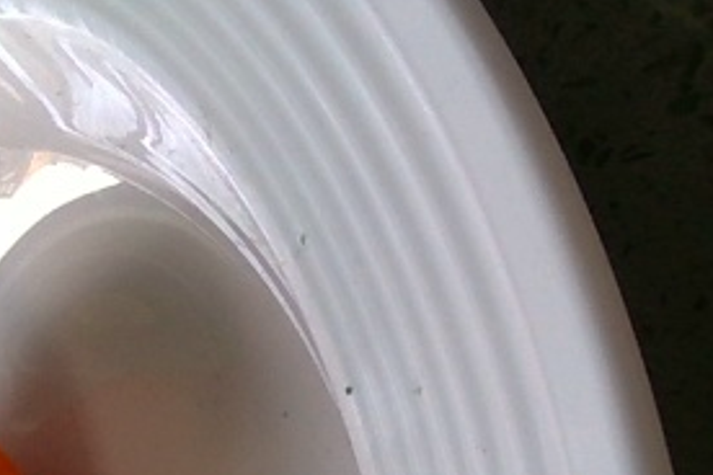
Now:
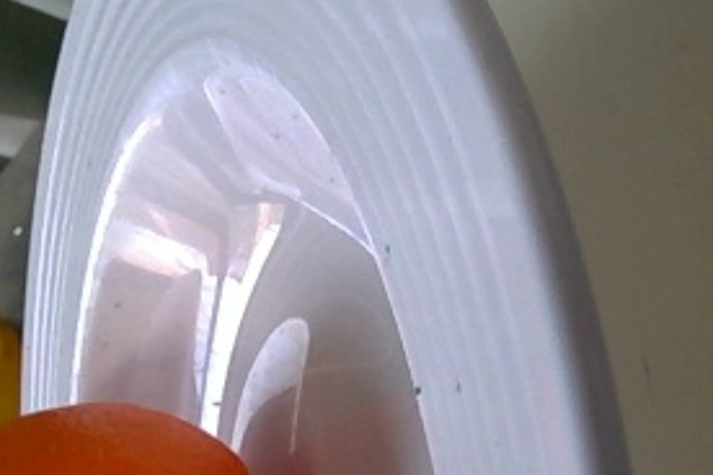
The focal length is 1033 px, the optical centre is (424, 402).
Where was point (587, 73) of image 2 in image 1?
out of view
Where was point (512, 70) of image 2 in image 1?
moved
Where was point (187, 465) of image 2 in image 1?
moved
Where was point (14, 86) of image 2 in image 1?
out of view
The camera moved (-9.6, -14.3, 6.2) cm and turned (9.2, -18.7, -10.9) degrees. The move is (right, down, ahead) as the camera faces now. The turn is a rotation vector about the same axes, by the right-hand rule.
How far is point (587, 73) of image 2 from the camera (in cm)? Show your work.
Match in image 1: out of view, so can't triangulate
Depth ≈ 20.7 cm
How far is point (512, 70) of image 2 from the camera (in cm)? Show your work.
Match in image 1: it moved, so can't triangulate
Depth ≈ 6.6 cm
